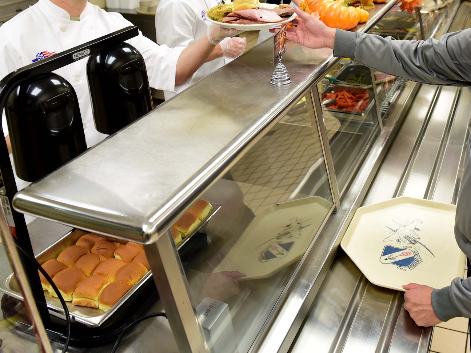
Query: Tell me the distance between the camera and the tray of bread roll at column 102, row 269. Report lengths in m. Use a full sentence.
Result: Measured from the camera, the tray of bread roll at column 102, row 269 is 1.43 m away.
Query: What's the distance from my viewpoint to the plate of food at column 250, row 13? Report lengths in m. Use a full sentence.
Result: Looking through the camera, the plate of food at column 250, row 13 is about 1.67 m away.
Query: Distance, the tray of bread roll at column 102, row 269 to the plate of food at column 250, row 13? Report lengths in m. Use a full sentence.
Result: The actual distance between the tray of bread roll at column 102, row 269 and the plate of food at column 250, row 13 is close to 0.71 m.
